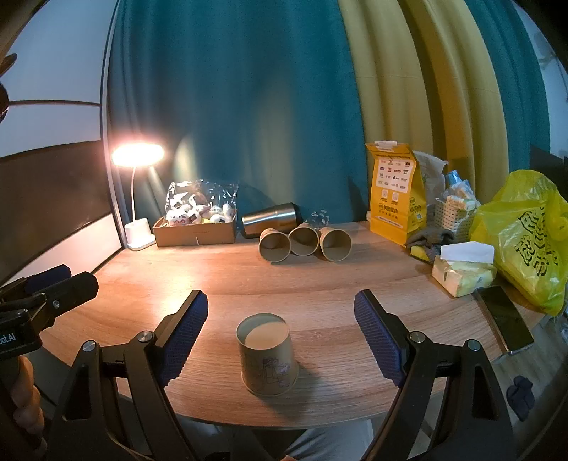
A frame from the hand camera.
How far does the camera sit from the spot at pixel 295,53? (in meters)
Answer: about 0.502m
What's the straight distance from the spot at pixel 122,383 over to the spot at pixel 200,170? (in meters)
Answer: about 0.616m
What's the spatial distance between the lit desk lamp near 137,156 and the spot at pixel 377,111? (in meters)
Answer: about 0.749m
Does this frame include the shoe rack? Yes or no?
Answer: no
